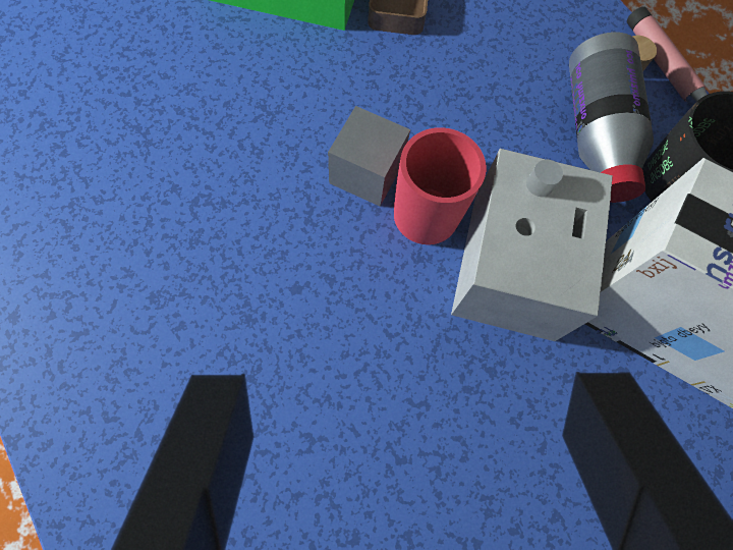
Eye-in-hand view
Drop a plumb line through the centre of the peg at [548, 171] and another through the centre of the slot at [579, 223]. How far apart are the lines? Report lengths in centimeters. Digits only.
3.3
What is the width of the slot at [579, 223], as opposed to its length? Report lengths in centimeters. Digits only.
0.7
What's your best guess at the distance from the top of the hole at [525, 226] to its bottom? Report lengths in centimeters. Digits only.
1.1
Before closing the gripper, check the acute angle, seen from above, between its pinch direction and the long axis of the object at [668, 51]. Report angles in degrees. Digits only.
67
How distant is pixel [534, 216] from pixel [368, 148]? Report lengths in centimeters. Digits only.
11.7
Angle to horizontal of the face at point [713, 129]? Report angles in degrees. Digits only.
87
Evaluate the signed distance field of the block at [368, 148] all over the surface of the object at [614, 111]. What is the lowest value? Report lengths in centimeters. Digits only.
12.5
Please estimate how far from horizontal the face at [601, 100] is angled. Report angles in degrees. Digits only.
41
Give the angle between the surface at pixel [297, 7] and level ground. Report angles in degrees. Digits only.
90
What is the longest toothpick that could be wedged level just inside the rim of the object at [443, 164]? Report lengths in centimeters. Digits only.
4.5
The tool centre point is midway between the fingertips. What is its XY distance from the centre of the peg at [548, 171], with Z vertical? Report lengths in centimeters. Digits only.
17.8
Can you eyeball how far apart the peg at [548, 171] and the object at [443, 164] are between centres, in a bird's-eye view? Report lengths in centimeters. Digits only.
6.0
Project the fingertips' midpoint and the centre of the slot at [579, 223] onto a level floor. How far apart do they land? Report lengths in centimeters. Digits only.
17.3
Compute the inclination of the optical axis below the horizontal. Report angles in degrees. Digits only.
70
